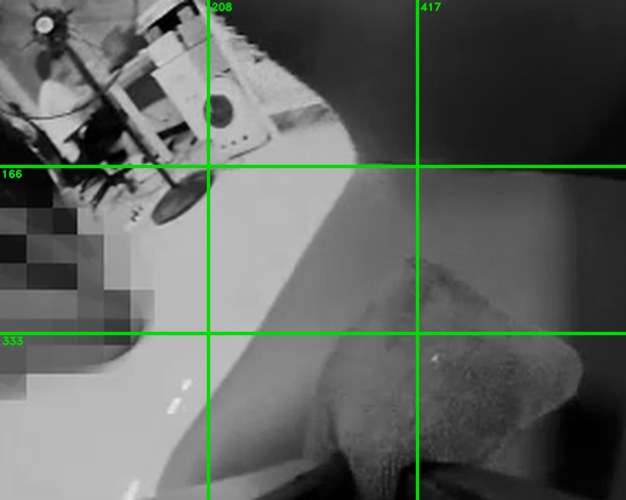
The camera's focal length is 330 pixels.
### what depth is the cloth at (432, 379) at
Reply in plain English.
Its depth is about 96 mm.

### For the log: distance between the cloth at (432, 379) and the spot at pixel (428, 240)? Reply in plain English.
My estimate is 154 mm.

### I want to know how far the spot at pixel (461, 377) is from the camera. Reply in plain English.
The spot at pixel (461, 377) sits about 97 mm away.

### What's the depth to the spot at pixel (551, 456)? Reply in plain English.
Approximately 109 mm.

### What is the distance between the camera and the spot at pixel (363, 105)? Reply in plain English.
Around 278 mm.

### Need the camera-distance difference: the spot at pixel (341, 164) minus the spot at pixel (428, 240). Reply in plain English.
Roughly 1035 mm farther from the camera.

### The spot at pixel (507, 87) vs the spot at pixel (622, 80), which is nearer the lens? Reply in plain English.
The spot at pixel (622, 80), it seems.

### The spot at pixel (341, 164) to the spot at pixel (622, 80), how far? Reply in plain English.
roughly 1146 mm

